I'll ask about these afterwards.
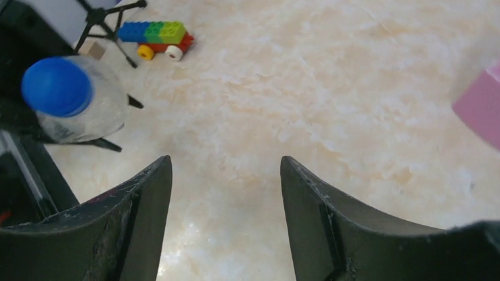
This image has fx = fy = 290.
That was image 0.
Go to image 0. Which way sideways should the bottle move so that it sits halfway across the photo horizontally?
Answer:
right
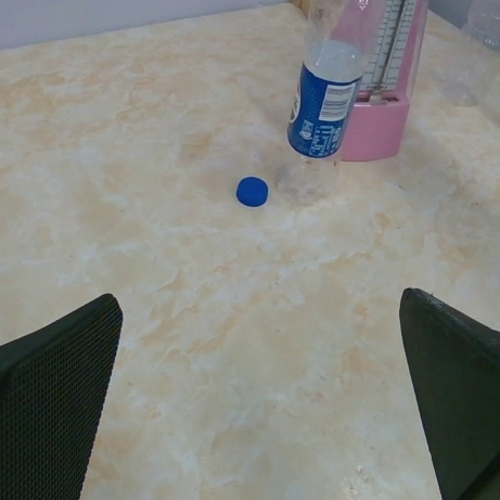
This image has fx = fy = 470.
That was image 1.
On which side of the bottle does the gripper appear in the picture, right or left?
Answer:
left
